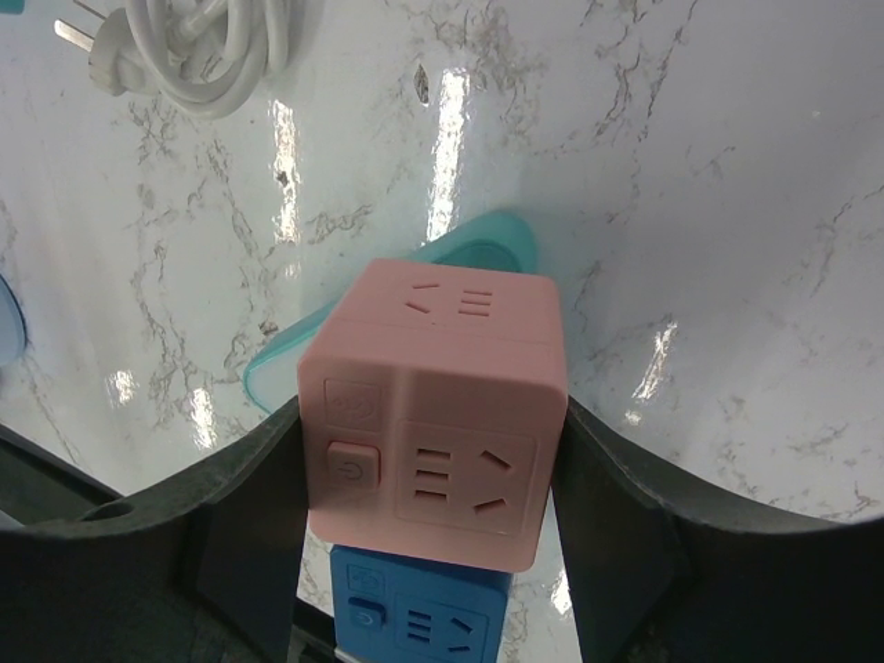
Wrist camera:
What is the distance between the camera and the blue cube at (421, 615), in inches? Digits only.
7
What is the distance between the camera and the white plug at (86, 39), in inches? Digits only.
8
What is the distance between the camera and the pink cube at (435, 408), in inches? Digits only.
5
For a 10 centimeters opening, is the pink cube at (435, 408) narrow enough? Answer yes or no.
yes
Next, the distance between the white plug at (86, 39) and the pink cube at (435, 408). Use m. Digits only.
0.22
